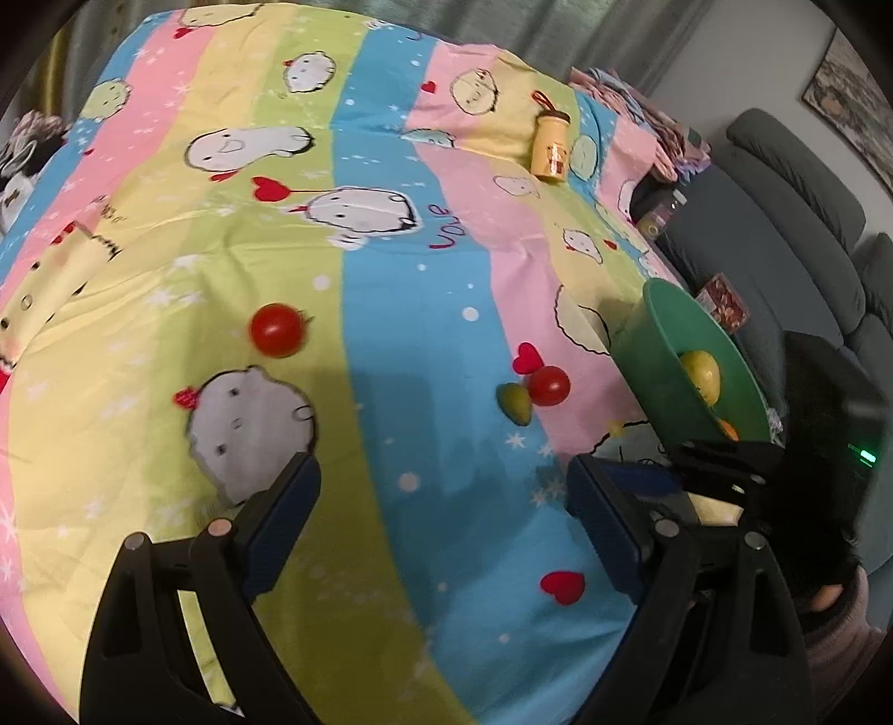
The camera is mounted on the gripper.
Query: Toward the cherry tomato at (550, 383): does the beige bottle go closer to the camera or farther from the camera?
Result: Closer.
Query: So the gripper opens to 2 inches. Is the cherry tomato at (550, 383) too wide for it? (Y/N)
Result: N.
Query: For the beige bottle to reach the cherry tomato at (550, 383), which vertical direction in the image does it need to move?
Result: Down.
